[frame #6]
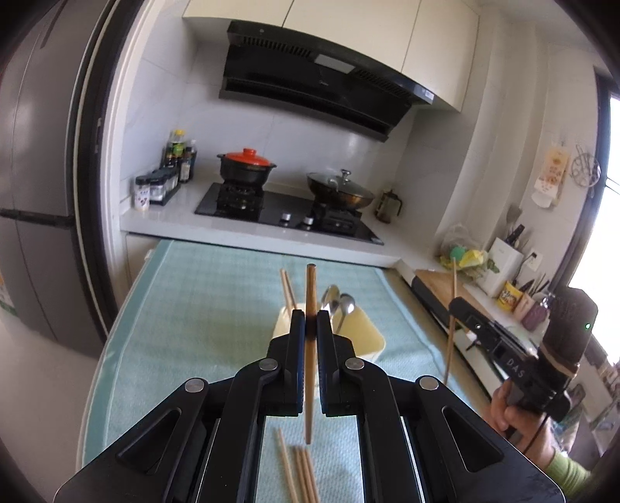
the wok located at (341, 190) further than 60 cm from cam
Yep.
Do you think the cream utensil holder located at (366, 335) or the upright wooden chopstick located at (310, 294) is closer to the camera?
The upright wooden chopstick.
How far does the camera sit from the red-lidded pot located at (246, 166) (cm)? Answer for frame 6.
83.1 cm.
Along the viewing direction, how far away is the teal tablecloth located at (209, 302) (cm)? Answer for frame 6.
50.6 cm.
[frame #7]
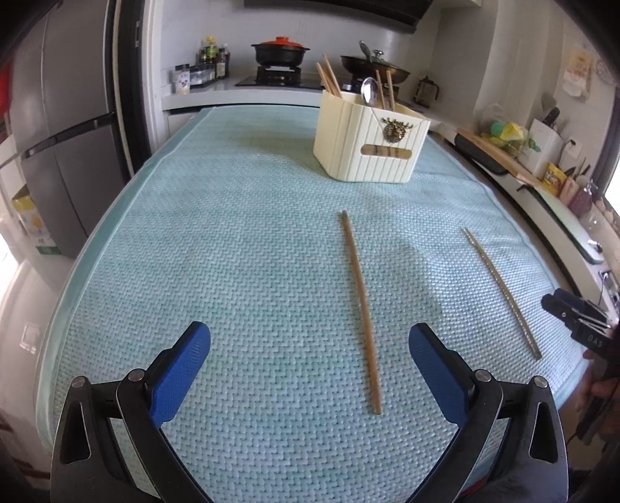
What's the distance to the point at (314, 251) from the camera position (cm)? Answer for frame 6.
79.9 cm.
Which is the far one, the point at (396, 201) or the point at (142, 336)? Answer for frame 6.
The point at (396, 201).
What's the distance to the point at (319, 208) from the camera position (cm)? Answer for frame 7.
30.0 cm.
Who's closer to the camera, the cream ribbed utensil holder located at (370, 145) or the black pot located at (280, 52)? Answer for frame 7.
The cream ribbed utensil holder.
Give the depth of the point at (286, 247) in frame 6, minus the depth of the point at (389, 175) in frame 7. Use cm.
40.5 cm.
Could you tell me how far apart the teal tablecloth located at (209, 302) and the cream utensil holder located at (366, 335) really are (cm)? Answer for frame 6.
34.5 cm.
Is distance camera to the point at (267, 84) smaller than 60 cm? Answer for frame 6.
Nope.
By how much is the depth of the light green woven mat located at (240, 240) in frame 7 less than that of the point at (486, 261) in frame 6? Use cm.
61.2 cm.
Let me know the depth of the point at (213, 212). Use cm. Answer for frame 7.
27.0 cm.
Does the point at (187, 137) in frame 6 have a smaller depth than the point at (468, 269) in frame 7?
Nope.
